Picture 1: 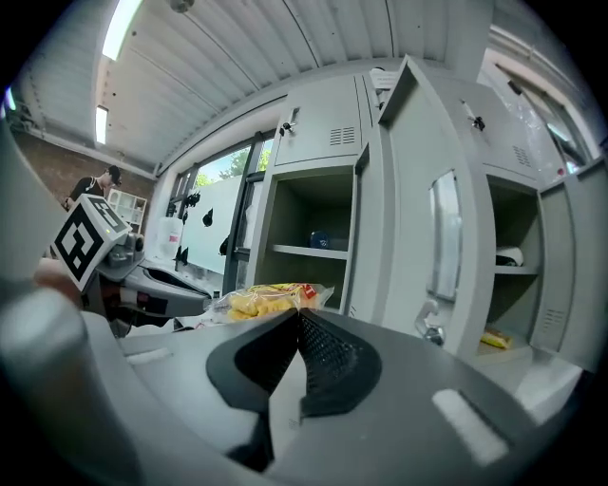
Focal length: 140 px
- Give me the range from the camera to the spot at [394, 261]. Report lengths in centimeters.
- 14.5 centimeters
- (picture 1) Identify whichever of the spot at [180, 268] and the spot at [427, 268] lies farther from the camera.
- The spot at [180, 268]
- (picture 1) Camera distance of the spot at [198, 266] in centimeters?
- 176.9 centimeters
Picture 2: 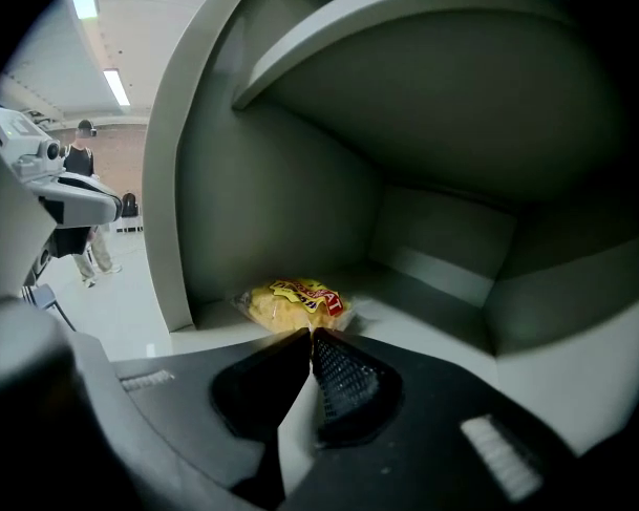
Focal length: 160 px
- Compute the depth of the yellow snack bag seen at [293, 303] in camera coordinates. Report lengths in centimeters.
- 14.6 centimeters
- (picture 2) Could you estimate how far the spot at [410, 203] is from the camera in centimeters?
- 31.3 centimeters
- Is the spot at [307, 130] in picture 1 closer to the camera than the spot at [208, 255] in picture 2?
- No
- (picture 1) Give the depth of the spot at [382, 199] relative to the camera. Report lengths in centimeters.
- 16.5 centimeters
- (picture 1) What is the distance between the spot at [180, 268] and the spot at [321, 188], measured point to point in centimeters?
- 272.6 centimeters
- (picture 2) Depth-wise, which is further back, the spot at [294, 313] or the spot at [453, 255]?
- The spot at [453, 255]
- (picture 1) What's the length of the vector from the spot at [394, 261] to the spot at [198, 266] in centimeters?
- 230.5 centimeters
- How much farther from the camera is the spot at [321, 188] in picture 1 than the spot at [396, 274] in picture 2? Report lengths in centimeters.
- 12.8 centimeters
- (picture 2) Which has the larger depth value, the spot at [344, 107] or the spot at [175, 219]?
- The spot at [344, 107]
